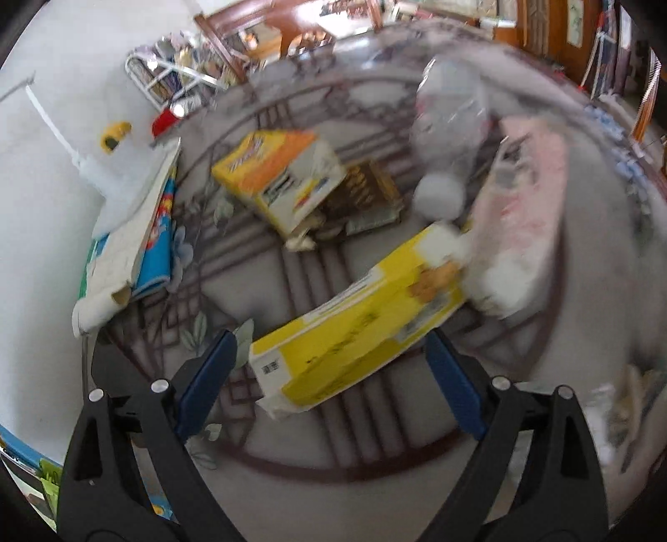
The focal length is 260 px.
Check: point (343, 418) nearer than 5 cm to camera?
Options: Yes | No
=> No
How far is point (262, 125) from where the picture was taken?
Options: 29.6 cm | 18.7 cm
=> 29.6 cm
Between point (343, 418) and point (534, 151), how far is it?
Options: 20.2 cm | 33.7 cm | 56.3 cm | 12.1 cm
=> 20.2 cm
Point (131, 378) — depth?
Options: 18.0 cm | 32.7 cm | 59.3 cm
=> 18.0 cm
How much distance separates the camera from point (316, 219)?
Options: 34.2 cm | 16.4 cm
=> 16.4 cm
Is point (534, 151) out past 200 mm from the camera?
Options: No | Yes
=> No
